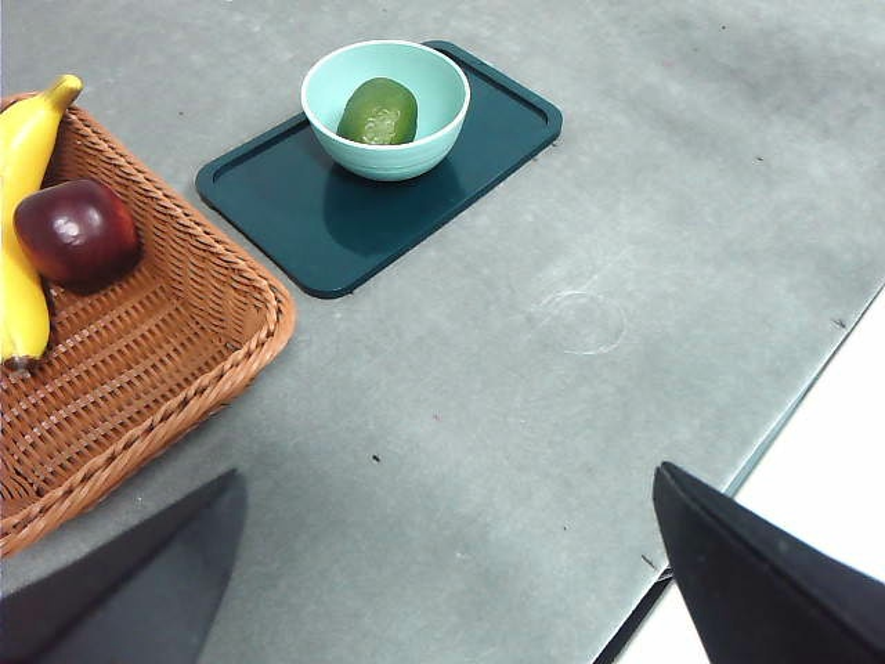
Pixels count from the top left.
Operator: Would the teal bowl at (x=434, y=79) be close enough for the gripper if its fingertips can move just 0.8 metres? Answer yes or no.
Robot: yes
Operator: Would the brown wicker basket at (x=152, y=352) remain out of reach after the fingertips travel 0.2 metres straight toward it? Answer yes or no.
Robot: yes
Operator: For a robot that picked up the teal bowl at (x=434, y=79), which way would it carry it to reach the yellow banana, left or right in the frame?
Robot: left
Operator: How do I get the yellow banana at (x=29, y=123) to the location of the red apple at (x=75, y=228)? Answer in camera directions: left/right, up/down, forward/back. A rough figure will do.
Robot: 0.05 metres to the right, 0.07 metres down, 0.04 metres back
